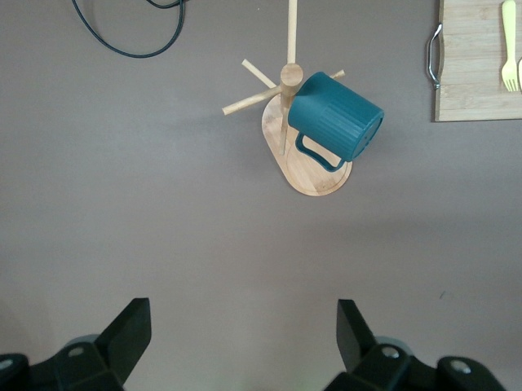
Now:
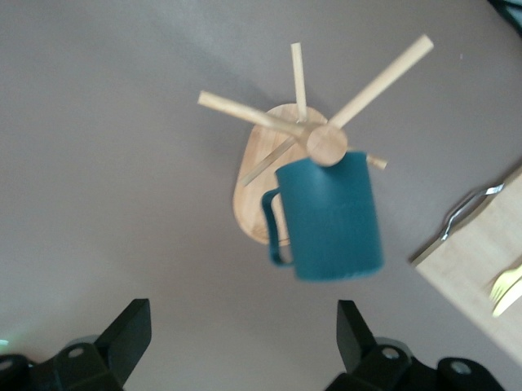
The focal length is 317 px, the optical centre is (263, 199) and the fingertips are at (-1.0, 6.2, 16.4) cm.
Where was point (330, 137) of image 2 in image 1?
[289, 69]
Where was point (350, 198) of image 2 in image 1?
[331, 94]
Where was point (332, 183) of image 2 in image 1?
[316, 95]
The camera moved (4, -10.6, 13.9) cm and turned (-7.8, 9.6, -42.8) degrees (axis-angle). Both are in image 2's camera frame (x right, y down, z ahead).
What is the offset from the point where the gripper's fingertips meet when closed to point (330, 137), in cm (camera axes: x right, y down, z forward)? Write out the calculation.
Same point in image 1: (289, 69)
Lens distortion: small
Without the rotation = (289, 69) rotated by (7.8, -9.6, 42.8) degrees = (341, 60)
Disparity in y = 60 - 137 = -77 px
Pixels from centre = 60 - 199 = -139 px
Depth = (focal length · move down - pixels from centre · move ahead) / disparity = (317 · (-10.6) - (-139) · 13.9) / (-77) = (-3360.2 - (-1932.1)) / (-77) = -1428.1 / (-77) = 18.5 cm
Right of the camera = (x - centre x) · depth / focal length = (330 - 263) · 18.5 / 317 = 3.9 cm
Down from the camera = (y - centre y) · depth / focal length = (137 - 199) · 18.5 / 317 = -3.6 cm
Offset = (right, down, depth) - fingertips = (3.9, -3.6, 18.5) - (-1.0, 6.2, 16.4) = (4.9, -9.8, 2.1) cm
If I closed now, would that point be between the fingertips? no
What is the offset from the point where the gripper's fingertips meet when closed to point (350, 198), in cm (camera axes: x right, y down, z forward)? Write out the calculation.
Same point in image 1: (331, 94)
Lens distortion: small
Without the rotation = (331, 94) rotated by (7.8, -9.6, 42.8) degrees = (351, 110)
Disparity in y = 110 - 198 = -88 px
Pixels from centre = 110 - 199 = -89 px
Depth = (focal length · move down - pixels from centre · move ahead) / disparity = (317 · (-10.6) - (-89) · 13.9) / (-88) = (-3360.2 - (-1237.1)) / (-88) = -2123.1 / (-88) = 24.1 cm
Right of the camera = (x - centre x) · depth / focal length = (350 - 263) · 24.1 / 317 = 6.6 cm
Down from the camera = (y - centre y) · depth / focal length = (198 - 199) · 24.1 / 317 = -0.1 cm
Offset = (right, down, depth) - fingertips = (6.6, -0.1, 24.1) - (-1.0, 6.2, 16.4) = (7.6, -6.3, 7.7) cm
If I closed now, would that point be between the fingertips? no
